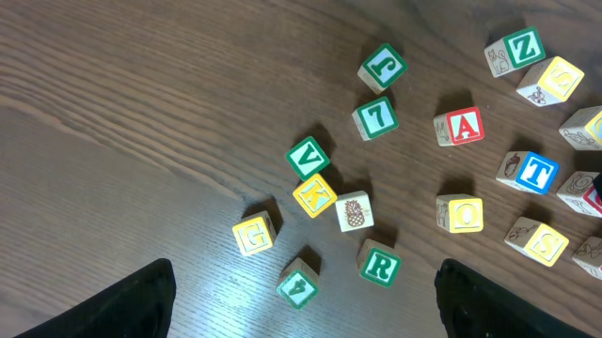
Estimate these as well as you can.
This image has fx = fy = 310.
Q1. Taking min over x of the image's centre point and the block @ (x=531, y=238), which would be picked, the object or the centre?
[1] the centre
[2] the object
A1. [1] the centre

Q2. If a person looks straight into the lens, is the red-edged cube @ (x=458, y=125) on their left side relative to the pineapple drawing?
[1] yes
[2] no
A2. [1] yes

Q3. For a vector drawn from the red-edged cube @ (x=458, y=125) to the pineapple drawing in image coordinates, does its horizontal component point left or right?
[1] left
[2] right
A3. [1] left

Q4. If a printer prints this photo starting from its bottom edge, which of the block @ (x=531, y=238) or the red-edged cube @ (x=458, y=125) gets printed first?
[1] the red-edged cube
[2] the block
A4. [2] the block

